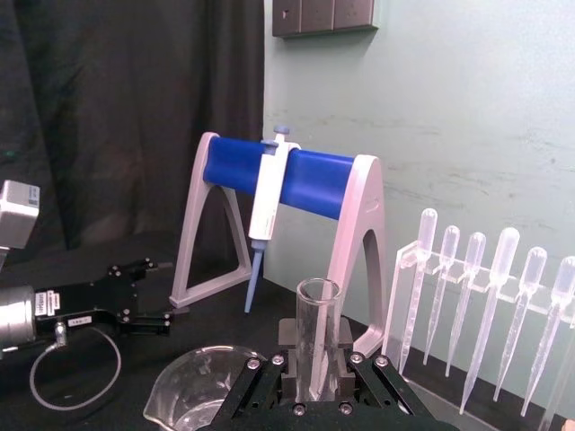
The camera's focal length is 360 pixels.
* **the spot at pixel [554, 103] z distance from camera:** 575 millimetres
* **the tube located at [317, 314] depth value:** 138 millimetres
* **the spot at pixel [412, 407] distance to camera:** 116 millimetres
